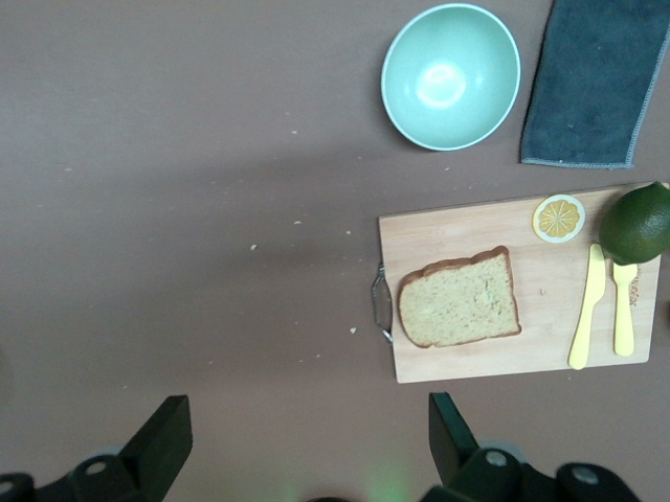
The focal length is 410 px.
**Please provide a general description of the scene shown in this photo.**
The photo shows a tabletop viewed from above, with a wooden board holding a slice of bread, a lemon slice, a dark green avocado-like fruit, and a yellow knife and fork. A light turquoise bowl and a dark blue cloth lie beyond the board, and small crumbs are scattered over the table. Black gripper parts are visible along the bottom edge.

**In this image, how far are the gripper's fingertips from the cutting board at (503,345)? (Unit: inches) Tell me briefly.**
The fingertips are 17.2 inches from the cutting board at (503,345).

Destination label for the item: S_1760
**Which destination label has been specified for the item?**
The label is S_1760.

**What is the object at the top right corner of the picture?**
It is a folded dark blue cloth with lighter stitching along its edge.

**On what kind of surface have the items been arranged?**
They are arranged on a plain, brownish-grey surface that resembles a tabletop.

